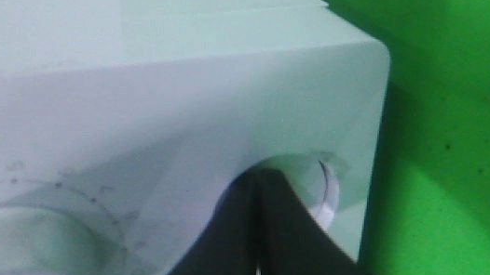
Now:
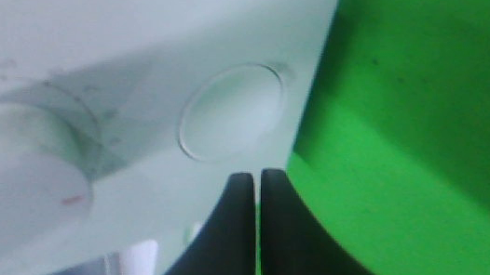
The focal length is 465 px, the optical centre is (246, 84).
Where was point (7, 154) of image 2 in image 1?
[4, 269]
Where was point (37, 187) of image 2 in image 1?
out of view
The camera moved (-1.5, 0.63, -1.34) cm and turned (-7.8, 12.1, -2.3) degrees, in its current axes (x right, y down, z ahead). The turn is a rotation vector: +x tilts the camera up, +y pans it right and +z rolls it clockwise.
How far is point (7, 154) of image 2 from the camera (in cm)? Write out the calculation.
In image 1: (4, 269)
Lens distortion: small
Without the rotation = (4, 269) rotated by (7.8, -12.1, 2.3) degrees = (-130, 207)
Shift in x = -130 - 7 = -137 px
Pixels from centre = -130 - 246 = -376 px
Depth = (focal length * move right - pixels from centre * move ahead) / shift = (465 * (-1.5) - (-376) * (-1.34)) / (-137) = (-697.5 - 503.84) / (-137) = -1201.34 / (-137) = 8.8 cm
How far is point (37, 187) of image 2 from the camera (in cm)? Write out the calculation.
In image 1: out of view, so can't triangulate
Depth by eye: about 9.3 cm
